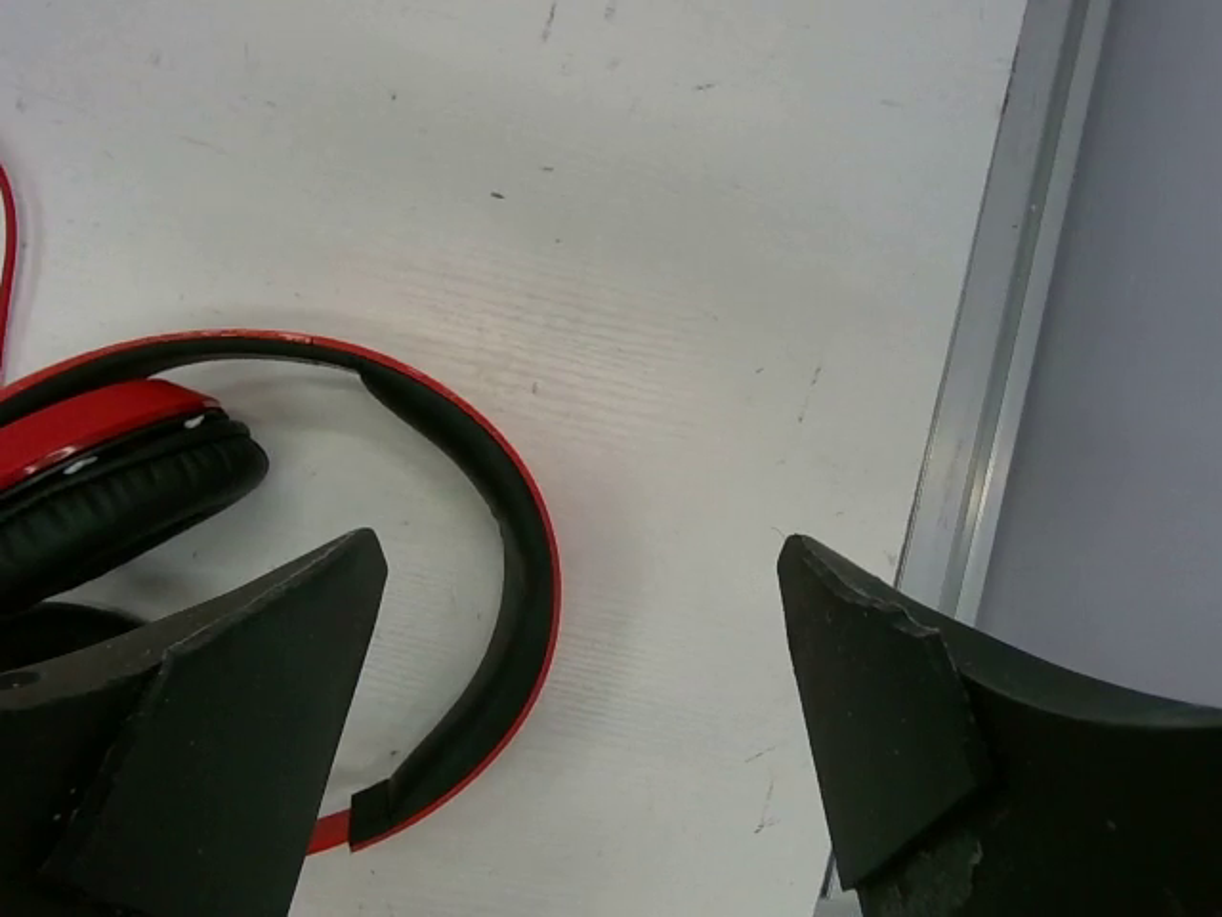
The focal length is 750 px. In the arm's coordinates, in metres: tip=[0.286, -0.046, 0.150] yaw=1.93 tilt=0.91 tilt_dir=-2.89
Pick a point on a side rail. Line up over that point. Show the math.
Side rail: pixel (984, 363)
Where the gripper would land: (551, 523)
Offset right in the picture ≈ 0.186 m
Offset up in the picture ≈ 0.065 m
Picture right, in the arm's axes = (cos(yaw), sin(yaw)) = (cos(1.93), sin(1.93)) = (-0.352, 0.936)
Picture up, in the arm's axes = (-sin(yaw), cos(yaw)) = (-0.936, -0.352)
Move = offset right * picture right + offset up * picture up = 0.186 * (-0.352, 0.936) + 0.065 * (-0.936, -0.352) = (-0.126, 0.151) m
New position = tip + move = (0.286, -0.046) + (-0.126, 0.151) = (0.160, 0.105) m
Length of the move = sqrt((-0.126)^2 + 0.151^2) = 0.197 m
Lined up to begin with (within 0.02 m)? 0.197 >= 0.02, so no
